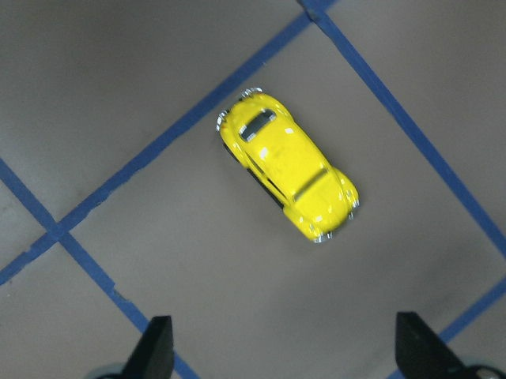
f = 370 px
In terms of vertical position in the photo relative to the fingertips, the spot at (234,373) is further down.
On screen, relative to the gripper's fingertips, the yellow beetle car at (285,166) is higher.
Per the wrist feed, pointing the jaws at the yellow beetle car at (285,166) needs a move up.
